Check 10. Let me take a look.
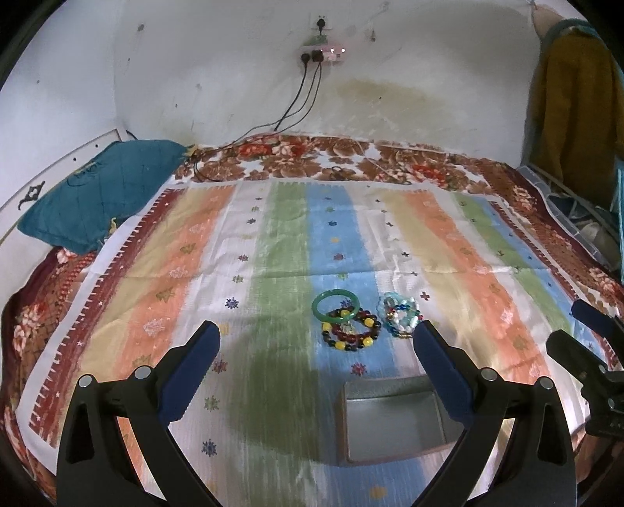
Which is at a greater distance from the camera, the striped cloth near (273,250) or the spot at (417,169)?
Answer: The spot at (417,169).
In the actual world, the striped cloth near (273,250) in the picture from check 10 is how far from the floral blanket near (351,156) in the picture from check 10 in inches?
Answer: ~22.9 inches
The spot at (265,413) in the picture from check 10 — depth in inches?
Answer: About 9.3 inches.
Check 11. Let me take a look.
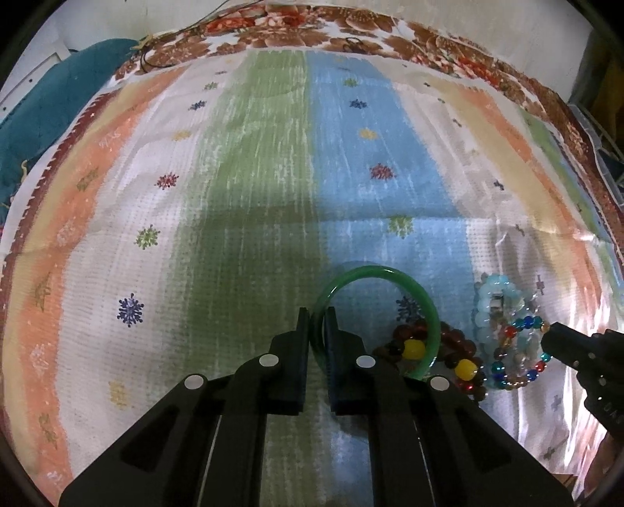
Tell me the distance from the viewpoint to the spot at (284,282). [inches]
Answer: The depth is 5.7 inches.
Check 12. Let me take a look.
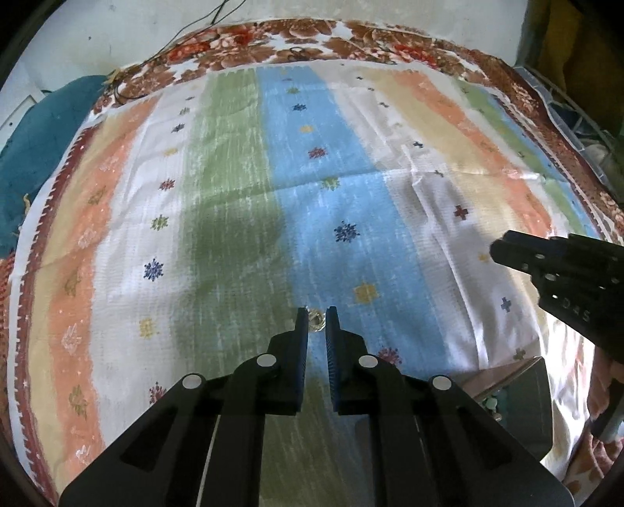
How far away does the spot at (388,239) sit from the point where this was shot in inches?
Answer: Around 8.5 inches.
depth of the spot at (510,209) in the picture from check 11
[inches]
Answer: The camera is 7.2 inches from the spot at (510,209) in the picture from check 11.
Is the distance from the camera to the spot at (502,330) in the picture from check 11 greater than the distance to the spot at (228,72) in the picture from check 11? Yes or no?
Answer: No
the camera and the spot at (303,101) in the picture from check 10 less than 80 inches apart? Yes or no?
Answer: Yes
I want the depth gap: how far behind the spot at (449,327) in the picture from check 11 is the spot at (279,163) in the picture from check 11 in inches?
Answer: 2.0 inches more distance.
